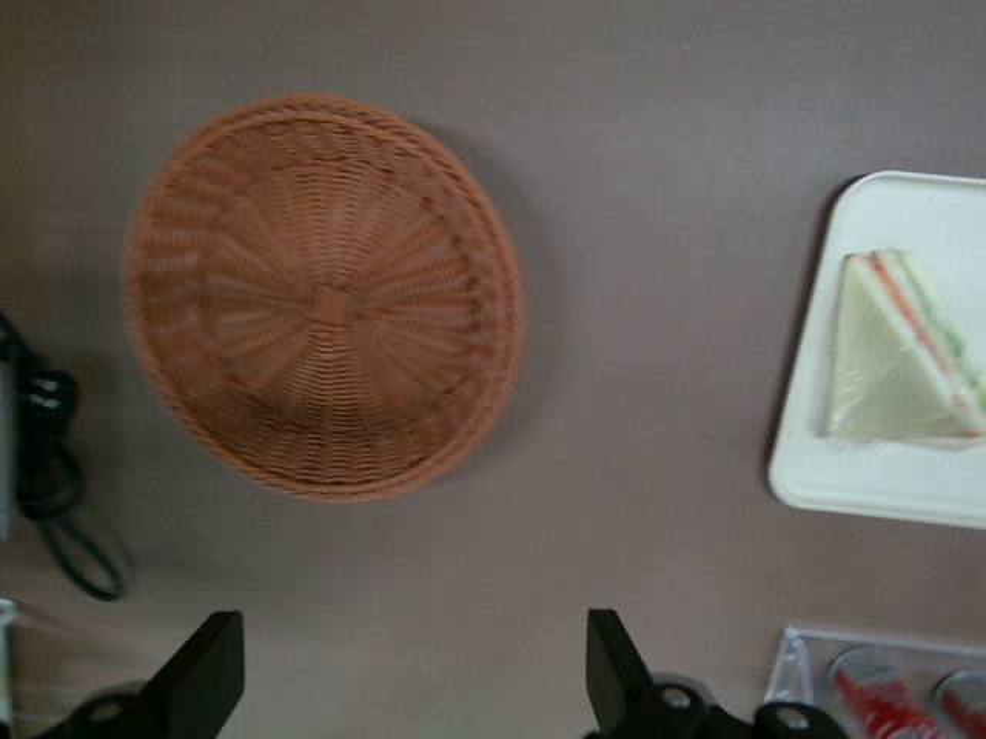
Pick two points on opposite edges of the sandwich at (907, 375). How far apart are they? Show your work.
Actual size ≈ 13.9 cm
Edge pixels: (904, 442), (913, 260)
Apparent size = √((913 − 904)² + (442 − 260)²) = 182 px
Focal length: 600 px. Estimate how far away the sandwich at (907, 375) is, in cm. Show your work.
Distance from the camera = focal length × actual size / apparent size = 600 × 13.9 / 182 = 45.8 cm
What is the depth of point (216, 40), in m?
0.435
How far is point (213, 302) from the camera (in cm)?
47.2
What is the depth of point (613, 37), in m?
0.418
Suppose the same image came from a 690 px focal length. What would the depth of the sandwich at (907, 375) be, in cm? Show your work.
Distance from the camera = focal length × actual size / apparent size = 690 × 13.9 / 182 = 52.7 cm
